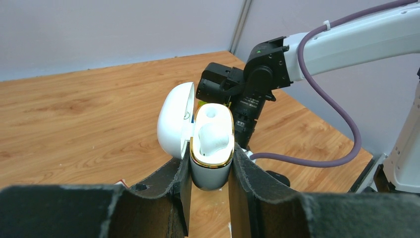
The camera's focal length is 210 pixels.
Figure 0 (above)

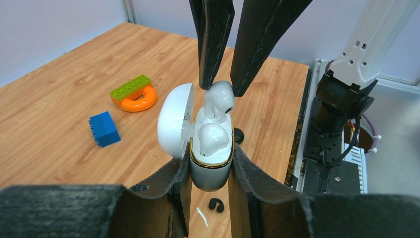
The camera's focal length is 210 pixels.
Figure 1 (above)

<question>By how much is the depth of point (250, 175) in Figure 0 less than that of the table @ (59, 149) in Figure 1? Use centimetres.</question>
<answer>32.2 cm</answer>
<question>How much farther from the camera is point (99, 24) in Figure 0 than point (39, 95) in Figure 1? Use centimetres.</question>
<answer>8.3 cm</answer>
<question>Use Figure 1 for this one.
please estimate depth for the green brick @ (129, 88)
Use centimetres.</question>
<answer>50.2 cm</answer>
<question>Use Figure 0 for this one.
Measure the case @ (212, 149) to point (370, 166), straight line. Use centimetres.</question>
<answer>72.2 cm</answer>
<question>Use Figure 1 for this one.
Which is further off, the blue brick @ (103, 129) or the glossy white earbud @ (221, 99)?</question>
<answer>The blue brick</answer>
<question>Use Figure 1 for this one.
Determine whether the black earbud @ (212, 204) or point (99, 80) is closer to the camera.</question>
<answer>The black earbud @ (212, 204)</answer>
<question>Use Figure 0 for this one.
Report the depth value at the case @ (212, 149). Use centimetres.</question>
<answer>10.4 cm</answer>
